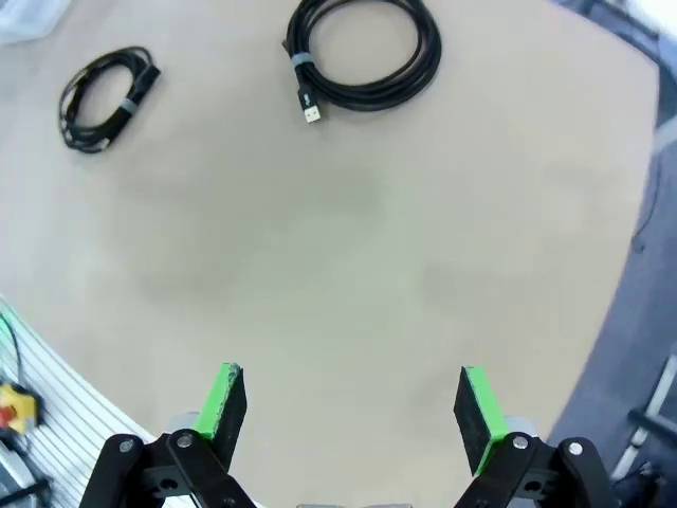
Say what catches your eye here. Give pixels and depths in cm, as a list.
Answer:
- small coil [128, 107]: 35.0 cm
- wider coil [427, 58]: 30.3 cm

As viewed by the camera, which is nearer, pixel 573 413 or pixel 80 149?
pixel 80 149

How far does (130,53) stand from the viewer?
1.185ft

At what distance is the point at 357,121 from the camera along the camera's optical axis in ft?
1.067

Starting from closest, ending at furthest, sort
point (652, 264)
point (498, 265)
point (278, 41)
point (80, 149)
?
1. point (498, 265)
2. point (278, 41)
3. point (80, 149)
4. point (652, 264)

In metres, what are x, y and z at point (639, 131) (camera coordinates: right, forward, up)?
(0.301, 0.284, 0.134)

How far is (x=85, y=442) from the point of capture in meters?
0.518

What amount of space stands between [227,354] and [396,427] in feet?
0.536

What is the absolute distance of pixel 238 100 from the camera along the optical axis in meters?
0.344

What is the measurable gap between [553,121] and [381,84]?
0.164m

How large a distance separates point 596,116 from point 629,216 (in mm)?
101

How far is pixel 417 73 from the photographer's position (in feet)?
1.003

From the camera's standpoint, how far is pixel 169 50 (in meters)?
0.363

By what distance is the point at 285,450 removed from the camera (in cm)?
31.9

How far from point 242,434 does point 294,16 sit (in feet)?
1.348

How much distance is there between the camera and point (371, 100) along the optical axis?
12.28 inches

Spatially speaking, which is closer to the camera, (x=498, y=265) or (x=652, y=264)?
(x=498, y=265)

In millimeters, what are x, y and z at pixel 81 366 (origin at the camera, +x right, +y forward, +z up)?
(-298, 358, -118)
